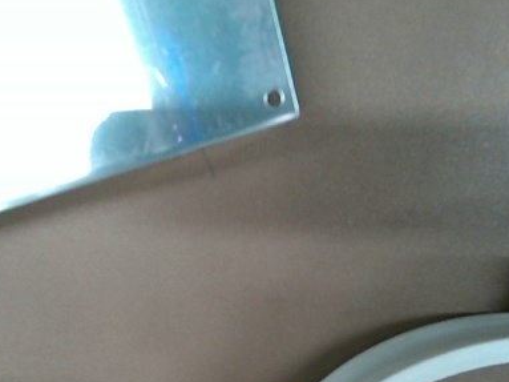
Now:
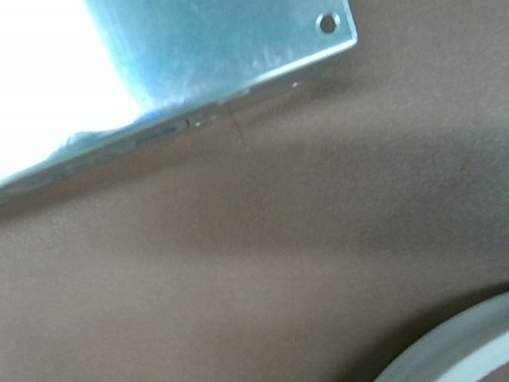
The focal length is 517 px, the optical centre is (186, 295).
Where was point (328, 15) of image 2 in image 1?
[275, 91]
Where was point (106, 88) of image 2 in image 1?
[81, 139]
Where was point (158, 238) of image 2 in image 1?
[132, 254]
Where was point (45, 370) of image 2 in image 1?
[27, 361]
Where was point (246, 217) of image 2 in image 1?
[211, 241]
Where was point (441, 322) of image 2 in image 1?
[380, 345]
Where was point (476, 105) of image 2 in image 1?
[423, 156]
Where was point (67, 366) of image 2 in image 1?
[46, 359]
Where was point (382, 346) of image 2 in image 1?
[326, 362]
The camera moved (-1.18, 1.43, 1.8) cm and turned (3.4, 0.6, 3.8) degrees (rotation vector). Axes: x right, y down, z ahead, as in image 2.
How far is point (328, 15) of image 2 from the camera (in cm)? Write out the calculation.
In image 1: (275, 91)
Lens distortion: small
With the camera's turn undone = (275, 91) rotated by (-3.4, -0.6, -3.8) degrees = (255, 121)
Disparity in y = 121 - 15 = 106 px
Pixels from centre = 121 - 295 = -174 px
Depth = (focal length · move down - pixels from centre · move ahead) / disparity = (517 · 1.43 - (-174) · 1.8) / 106 = (739.31 - (-313.2)) / 106 = 1052.51 / 106 = 9.9 cm
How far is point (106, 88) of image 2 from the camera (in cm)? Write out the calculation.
In image 1: (81, 139)
Lens distortion: small
With the camera's turn undone = (81, 139) rotated by (-3.4, -0.6, -3.8) degrees = (68, 179)
Disparity in y = 179 - 88 = 91 px
Pixels from centre = 179 - 295 = -116 px
Depth = (focal length · move down - pixels from centre · move ahead) / disparity = (517 · 1.43 - (-116) · 1.8) / 91 = (739.31 - (-208.8)) / 91 = 948.11 / 91 = 10.4 cm
